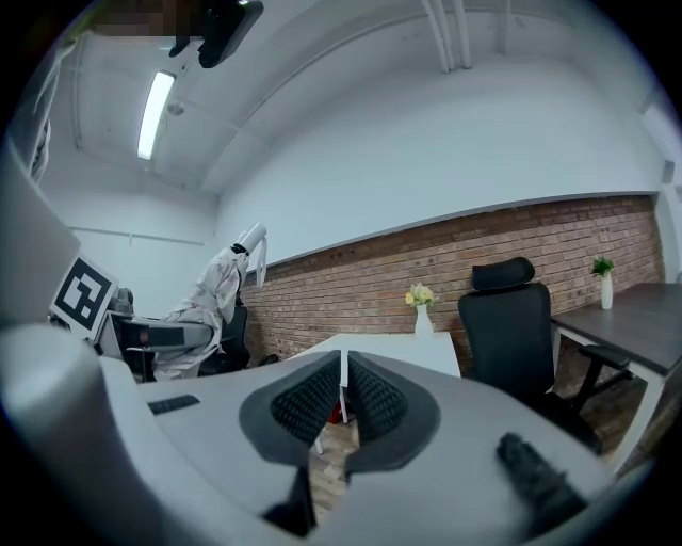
Check which of the point at (255,144) and the point at (433,265) is farther from the camera.
The point at (255,144)
Measure the point at (255,144) to the point at (305,265), straight line. I need it in cm.
203 cm
What depth does the camera see the point at (305,265) at (cm)?
149 cm
How far off is the point at (327,289) from whoever took this picture (cm)?
135 cm
What's the camera depth reading for the point at (266,160) (cm)?
178 cm
From the camera, how far is the point at (299,212) (cm)?
136 cm
the depth at the point at (310,385) (cm)?
7 cm
